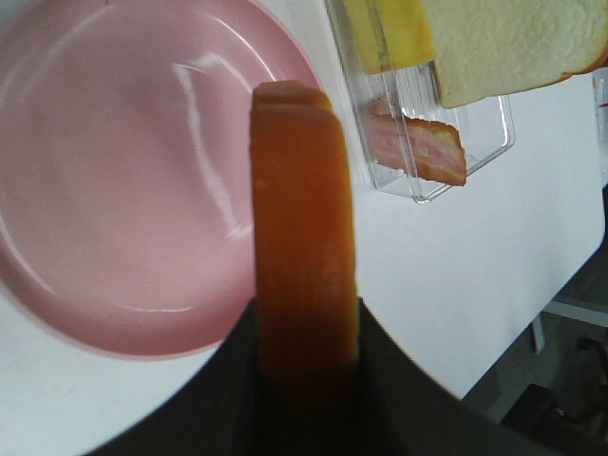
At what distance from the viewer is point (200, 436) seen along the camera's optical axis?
6.3cm

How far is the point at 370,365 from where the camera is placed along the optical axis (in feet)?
0.278

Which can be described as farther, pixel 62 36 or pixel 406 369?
pixel 62 36

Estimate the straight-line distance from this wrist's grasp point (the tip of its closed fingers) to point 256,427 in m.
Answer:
0.039

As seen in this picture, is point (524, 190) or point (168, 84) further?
point (524, 190)

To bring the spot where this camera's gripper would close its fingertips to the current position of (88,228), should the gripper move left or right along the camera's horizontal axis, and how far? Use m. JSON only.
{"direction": "left", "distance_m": 0.113}

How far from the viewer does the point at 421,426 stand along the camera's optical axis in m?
0.066

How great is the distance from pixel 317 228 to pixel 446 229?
39.5 centimetres

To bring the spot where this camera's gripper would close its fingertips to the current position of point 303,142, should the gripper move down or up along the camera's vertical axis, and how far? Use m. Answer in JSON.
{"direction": "up", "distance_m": 0.043}

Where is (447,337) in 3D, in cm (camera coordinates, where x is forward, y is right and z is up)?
(46.4, 14.3, -12.9)

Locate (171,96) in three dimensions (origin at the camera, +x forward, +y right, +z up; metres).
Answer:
(0.273, -0.076, 0.064)

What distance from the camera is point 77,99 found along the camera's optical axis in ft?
0.798

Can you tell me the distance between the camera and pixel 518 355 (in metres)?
2.084

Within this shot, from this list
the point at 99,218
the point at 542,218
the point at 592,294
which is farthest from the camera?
the point at 592,294

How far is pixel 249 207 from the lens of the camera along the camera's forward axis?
0.307m

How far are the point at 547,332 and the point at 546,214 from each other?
1.964 metres

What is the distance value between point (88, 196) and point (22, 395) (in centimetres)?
10.6

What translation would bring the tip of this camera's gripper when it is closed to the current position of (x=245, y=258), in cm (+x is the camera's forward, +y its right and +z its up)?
(18.6, -3.7, -0.2)

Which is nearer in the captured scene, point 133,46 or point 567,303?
point 133,46

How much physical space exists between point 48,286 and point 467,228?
1.230ft

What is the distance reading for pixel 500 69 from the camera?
36.8 centimetres

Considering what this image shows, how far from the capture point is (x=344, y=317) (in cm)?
8.0

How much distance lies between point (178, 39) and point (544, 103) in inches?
17.42

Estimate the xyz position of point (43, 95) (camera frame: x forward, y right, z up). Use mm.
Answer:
(233, -128, 55)

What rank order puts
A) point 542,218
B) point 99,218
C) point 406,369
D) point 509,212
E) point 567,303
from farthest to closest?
point 567,303
point 542,218
point 509,212
point 99,218
point 406,369

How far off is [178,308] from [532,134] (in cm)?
44.1

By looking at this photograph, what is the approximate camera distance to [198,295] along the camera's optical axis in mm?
288
